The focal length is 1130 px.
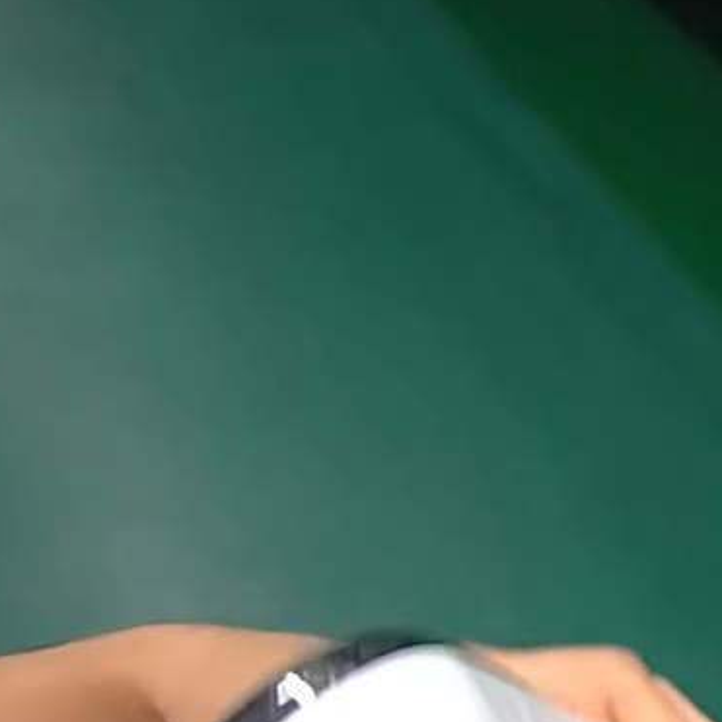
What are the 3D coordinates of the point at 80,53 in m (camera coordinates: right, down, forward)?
(-0.150, -0.166, 0.620)

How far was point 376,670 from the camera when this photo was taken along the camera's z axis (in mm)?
149

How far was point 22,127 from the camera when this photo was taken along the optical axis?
0.586 metres

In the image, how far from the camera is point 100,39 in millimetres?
630

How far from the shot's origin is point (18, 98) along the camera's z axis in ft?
1.983

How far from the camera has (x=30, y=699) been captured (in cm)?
30.5

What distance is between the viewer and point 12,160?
571 millimetres

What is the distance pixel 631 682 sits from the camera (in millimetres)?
236

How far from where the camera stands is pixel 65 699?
0.300 meters

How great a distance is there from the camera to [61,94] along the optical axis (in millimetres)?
599
